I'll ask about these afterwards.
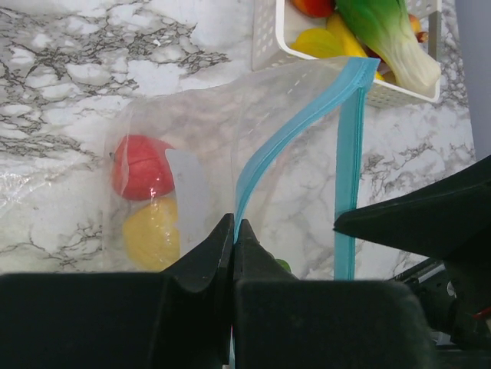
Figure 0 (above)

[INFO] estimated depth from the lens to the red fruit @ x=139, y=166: 11 inches
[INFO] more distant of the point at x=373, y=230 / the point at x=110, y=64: the point at x=110, y=64
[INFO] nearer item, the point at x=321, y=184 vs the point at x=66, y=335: the point at x=66, y=335
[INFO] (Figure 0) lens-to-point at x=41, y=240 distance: 11 inches
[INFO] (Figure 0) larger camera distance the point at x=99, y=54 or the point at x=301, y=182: the point at x=301, y=182
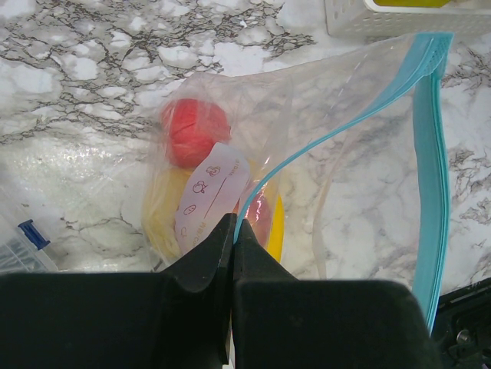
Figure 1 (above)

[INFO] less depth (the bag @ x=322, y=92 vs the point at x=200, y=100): the point at x=200, y=100
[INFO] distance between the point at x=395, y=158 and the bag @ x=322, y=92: 6 inches
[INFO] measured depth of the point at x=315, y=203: 15 inches
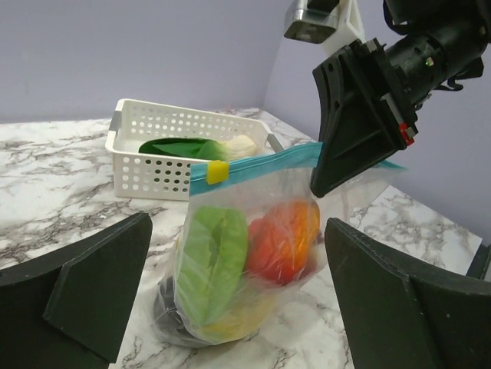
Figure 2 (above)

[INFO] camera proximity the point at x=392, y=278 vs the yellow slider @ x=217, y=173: the point at x=392, y=278
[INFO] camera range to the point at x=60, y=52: 22 inches
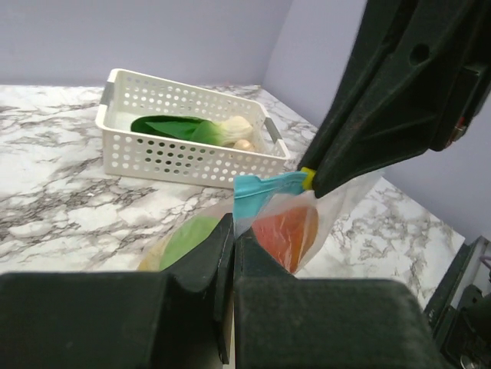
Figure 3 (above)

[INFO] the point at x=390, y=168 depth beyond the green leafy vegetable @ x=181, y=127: 12 inches
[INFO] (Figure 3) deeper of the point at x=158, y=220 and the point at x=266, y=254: the point at x=158, y=220
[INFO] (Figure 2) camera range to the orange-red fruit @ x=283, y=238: 9 inches
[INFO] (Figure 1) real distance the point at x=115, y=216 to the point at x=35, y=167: 3 inches
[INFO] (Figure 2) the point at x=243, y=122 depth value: 26 inches
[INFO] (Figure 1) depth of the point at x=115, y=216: 12 inches
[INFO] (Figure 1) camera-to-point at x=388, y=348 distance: 1 inch
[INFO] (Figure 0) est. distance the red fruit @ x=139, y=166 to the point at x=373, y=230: 8 inches
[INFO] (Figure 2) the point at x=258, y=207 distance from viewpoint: 8 inches
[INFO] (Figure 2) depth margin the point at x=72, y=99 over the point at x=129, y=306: 19 inches
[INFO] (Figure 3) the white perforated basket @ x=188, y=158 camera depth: 18 inches
